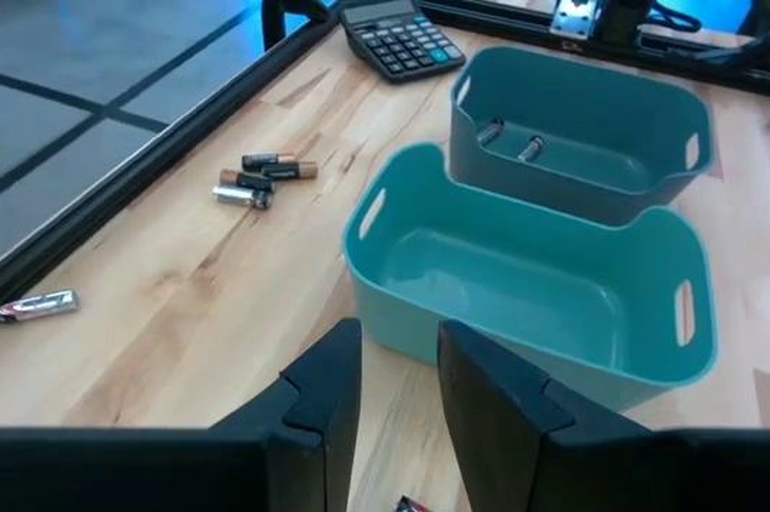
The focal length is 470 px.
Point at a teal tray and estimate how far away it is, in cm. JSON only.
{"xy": [561, 283], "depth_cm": 35.0}
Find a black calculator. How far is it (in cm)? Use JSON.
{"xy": [395, 40], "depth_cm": 57.8}
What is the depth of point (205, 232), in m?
0.38
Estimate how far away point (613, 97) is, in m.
0.44
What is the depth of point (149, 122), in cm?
186.0
